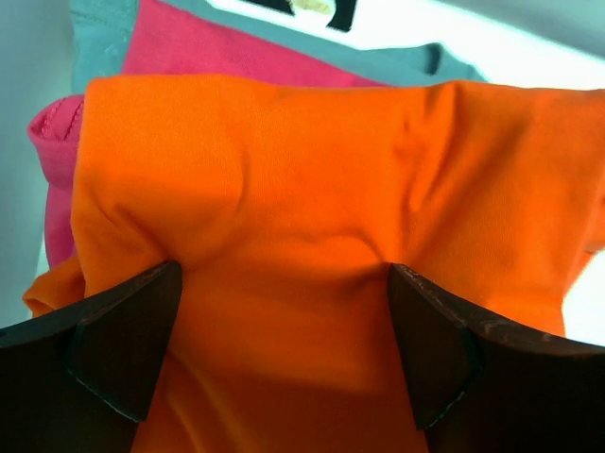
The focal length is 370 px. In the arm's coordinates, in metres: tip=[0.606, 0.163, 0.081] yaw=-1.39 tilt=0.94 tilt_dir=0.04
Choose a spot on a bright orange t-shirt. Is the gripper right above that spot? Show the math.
Bright orange t-shirt: pixel (313, 170)
Going straight down, the gripper lands at: (282, 271)
Error right in the image ~ 0.010 m
Error up in the image ~ 0.039 m
Image right, in the arm's axes = (cos(yaw), sin(yaw)) = (cos(-1.39), sin(-1.39)) = (0.180, -0.984)
Image up, in the arm's axes = (-sin(yaw), cos(yaw)) = (0.984, 0.180)
Move = error right * image right + error up * image up = 0.010 * (0.180, -0.984) + 0.039 * (0.984, 0.180) = (0.040, -0.003) m
Target = tip + move = (0.606, 0.163) + (0.040, -0.003) = (0.646, 0.160) m
Length of the move = sqrt(0.040**2 + (-0.003)**2) = 0.040 m
Lined up (within 0.02 m)? 0.040 >= 0.02, so no
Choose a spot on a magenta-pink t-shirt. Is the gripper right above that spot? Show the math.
Magenta-pink t-shirt: pixel (207, 51)
Going straight down, the gripper lands at: (282, 271)
Error right in the image ~ -0.031 m
Error up in the image ~ 0.093 m
Image right, in the arm's axes = (cos(yaw), sin(yaw)) = (cos(-1.39), sin(-1.39)) = (0.180, -0.984)
Image up, in the arm's axes = (-sin(yaw), cos(yaw)) = (0.984, 0.180)
Move = error right * image right + error up * image up = -0.031 * (0.180, -0.984) + 0.093 * (0.984, 0.180) = (0.086, 0.047) m
Target = tip + move = (0.606, 0.163) + (0.086, 0.047) = (0.692, 0.210) m
Length of the move = sqrt(0.086**2 + 0.047**2) = 0.098 m
Lined up (within 0.02 m)? 0.098 >= 0.02, so no
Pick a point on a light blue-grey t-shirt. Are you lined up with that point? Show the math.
Light blue-grey t-shirt: pixel (95, 28)
Going straight down, the gripper lands at: (282, 271)
Error right in the image ~ -0.090 m
Error up in the image ~ 0.121 m
Image right, in the arm's axes = (cos(yaw), sin(yaw)) = (cos(-1.39), sin(-1.39)) = (0.180, -0.984)
Image up, in the arm's axes = (-sin(yaw), cos(yaw)) = (0.984, 0.180)
Move = error right * image right + error up * image up = -0.090 * (0.180, -0.984) + 0.121 * (0.984, 0.180) = (0.103, 0.110) m
Target = tip + move = (0.606, 0.163) + (0.103, 0.110) = (0.709, 0.273) m
Length of the move = sqrt(0.103**2 + 0.110**2) = 0.151 m
Lined up (within 0.02 m)? 0.151 >= 0.02, so no
